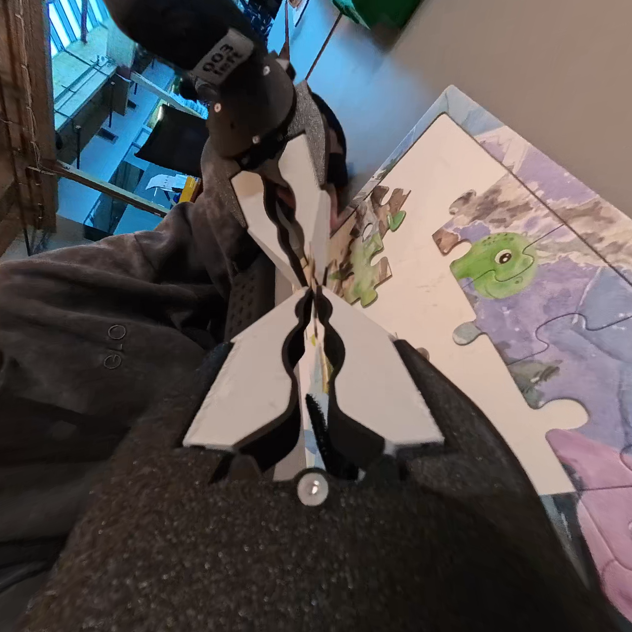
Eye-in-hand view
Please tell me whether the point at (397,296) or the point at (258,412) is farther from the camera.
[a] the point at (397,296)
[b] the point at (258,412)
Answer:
[a]
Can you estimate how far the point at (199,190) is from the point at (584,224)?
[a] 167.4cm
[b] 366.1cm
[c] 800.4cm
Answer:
[b]
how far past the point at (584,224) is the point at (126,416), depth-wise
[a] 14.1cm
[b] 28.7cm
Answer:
[b]
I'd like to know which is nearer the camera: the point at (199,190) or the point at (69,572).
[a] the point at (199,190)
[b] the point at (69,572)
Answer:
[b]
